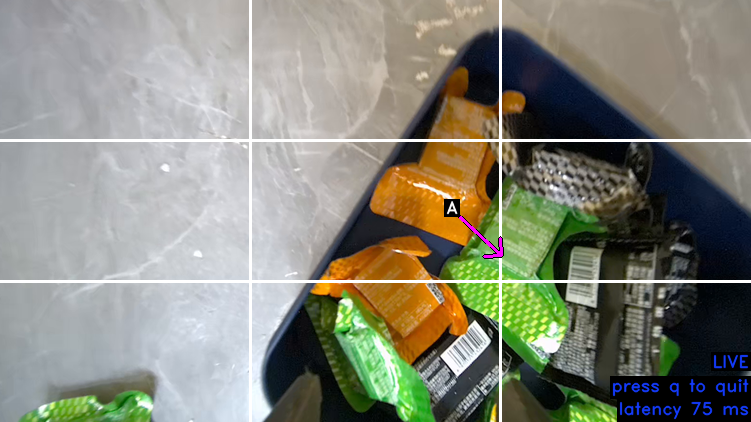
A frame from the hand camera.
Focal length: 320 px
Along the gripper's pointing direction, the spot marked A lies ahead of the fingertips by 8.1 cm.
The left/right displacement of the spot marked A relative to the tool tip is 5.3 cm to the right.
